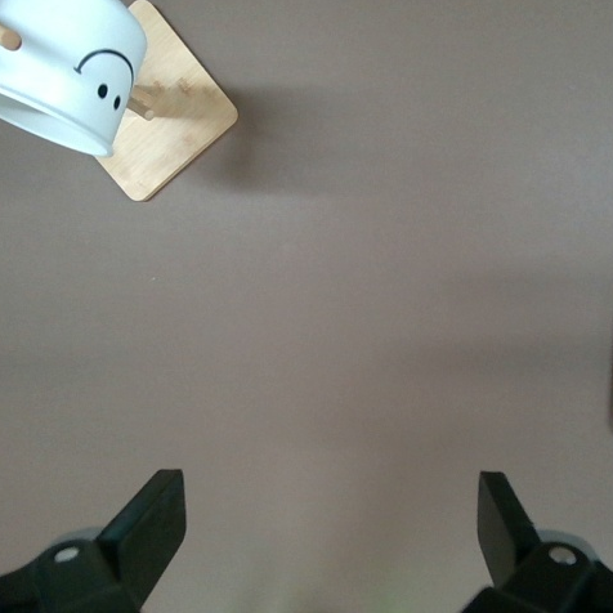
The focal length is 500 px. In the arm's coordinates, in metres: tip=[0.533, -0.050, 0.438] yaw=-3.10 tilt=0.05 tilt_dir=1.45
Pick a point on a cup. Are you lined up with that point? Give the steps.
Cup: pixel (63, 88)
Spot straight below the gripper: (358, 310)
Offset right in the picture ~ -0.164 m
Offset up in the picture ~ 0.176 m
Picture right, in the arm's axes = (cos(yaw), sin(yaw)) = (cos(-3.10), sin(-3.10)) = (-0.999, -0.042)
Picture up, in the arm's axes = (-sin(yaw), cos(yaw)) = (0.042, -0.999)
Move = offset right * picture right + offset up * picture up = -0.164 * (-0.999, -0.042) + 0.176 * (0.042, -0.999) = (0.171, -0.169) m
Target = tip + move = (0.533, -0.050) + (0.171, -0.169) = (0.704, -0.219) m
Distance to move = sqrt(0.171**2 + (-0.169)**2) = 0.240 m
Lined up (within 0.02 m)? 0.240 >= 0.02, so no
